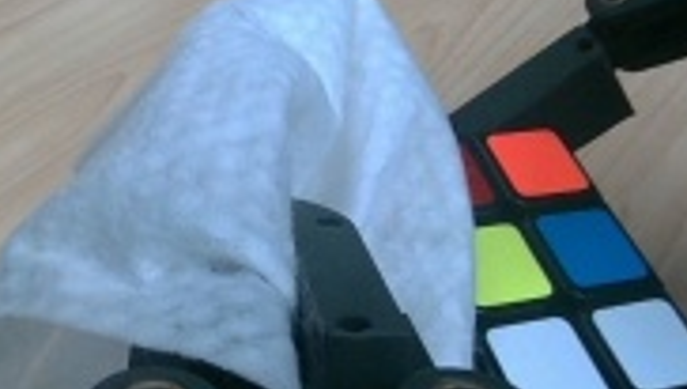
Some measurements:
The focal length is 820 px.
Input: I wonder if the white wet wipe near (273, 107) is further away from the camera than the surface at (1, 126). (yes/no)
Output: no
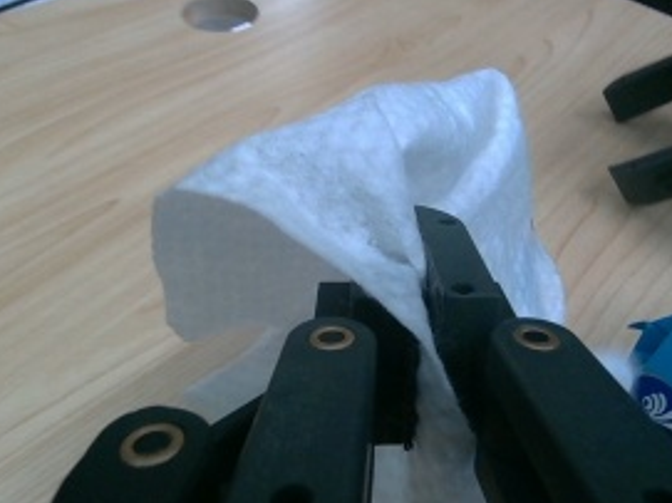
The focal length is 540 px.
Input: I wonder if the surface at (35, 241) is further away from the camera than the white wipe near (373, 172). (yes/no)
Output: yes
